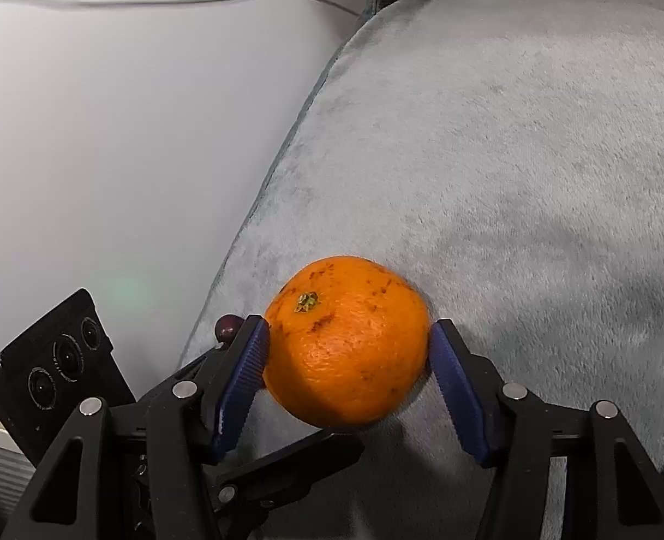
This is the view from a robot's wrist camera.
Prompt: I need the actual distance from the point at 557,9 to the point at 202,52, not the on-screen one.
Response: About 24 cm

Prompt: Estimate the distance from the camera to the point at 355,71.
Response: About 22 cm

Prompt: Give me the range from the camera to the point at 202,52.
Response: About 20 cm

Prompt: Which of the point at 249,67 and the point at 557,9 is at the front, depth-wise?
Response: The point at 557,9

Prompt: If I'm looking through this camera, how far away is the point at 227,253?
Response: About 28 cm

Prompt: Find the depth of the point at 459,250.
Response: About 13 cm

